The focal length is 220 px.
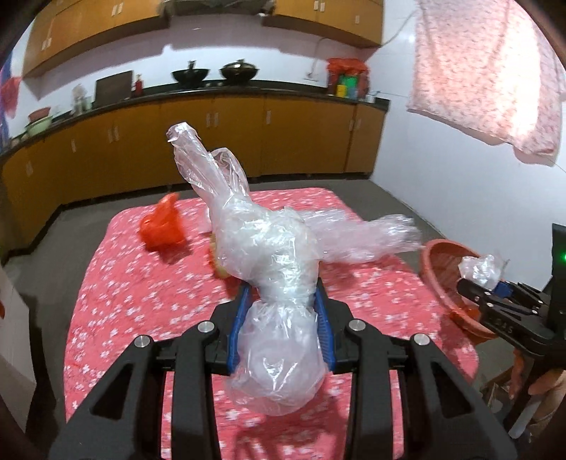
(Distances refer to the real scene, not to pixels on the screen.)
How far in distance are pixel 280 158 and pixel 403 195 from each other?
112.8 cm

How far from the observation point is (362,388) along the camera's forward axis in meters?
0.045

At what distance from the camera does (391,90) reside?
1535 mm

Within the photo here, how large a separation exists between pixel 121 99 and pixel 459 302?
2529 millimetres

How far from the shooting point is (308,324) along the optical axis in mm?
84

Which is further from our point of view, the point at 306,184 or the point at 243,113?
the point at 306,184

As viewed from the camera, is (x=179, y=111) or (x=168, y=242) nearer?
(x=168, y=242)

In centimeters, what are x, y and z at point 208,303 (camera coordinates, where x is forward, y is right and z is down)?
(25.4, -9.4, 9.2)

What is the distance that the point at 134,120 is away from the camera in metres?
1.122

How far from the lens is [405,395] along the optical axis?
0.161 feet

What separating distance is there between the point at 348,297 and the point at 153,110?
5.246ft

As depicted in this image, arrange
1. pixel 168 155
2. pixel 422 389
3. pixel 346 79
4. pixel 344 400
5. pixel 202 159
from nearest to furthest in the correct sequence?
pixel 422 389 < pixel 202 159 < pixel 344 400 < pixel 168 155 < pixel 346 79

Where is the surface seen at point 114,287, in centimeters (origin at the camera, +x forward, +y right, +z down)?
(24.2, -24.9, 8.5)

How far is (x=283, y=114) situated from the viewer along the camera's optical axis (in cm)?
148.1

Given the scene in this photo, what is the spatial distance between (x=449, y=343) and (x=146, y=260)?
47.4cm

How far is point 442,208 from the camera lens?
134.0cm

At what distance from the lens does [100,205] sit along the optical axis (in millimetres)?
1313
